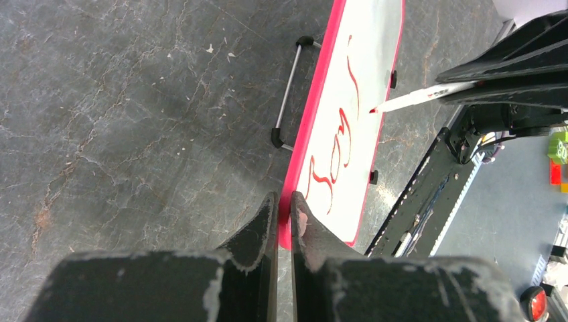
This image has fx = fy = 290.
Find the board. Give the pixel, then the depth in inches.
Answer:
column 358, row 67, 9 in
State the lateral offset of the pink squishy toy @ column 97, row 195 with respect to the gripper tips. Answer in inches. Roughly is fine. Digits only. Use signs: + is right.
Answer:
not in this picture
